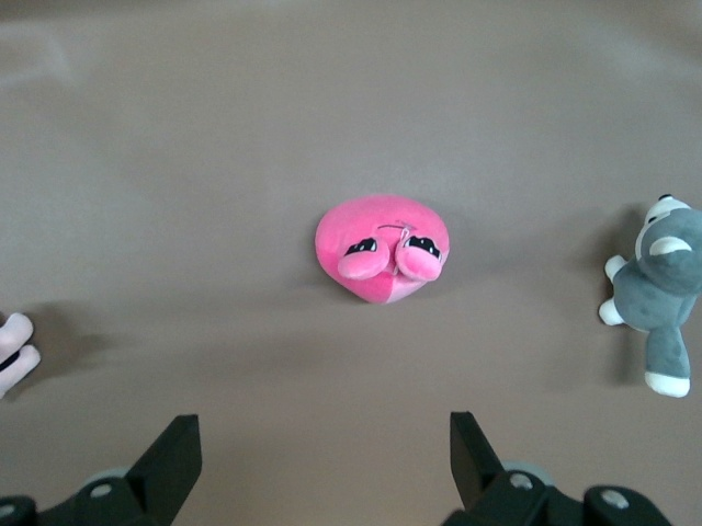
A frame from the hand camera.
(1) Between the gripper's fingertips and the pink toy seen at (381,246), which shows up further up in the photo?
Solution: the pink toy seen at (381,246)
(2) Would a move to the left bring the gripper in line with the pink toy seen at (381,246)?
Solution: nope
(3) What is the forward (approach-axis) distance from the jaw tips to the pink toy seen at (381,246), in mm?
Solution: 331 millimeters
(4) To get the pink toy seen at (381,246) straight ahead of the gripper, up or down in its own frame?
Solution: up
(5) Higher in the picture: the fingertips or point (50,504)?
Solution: the fingertips
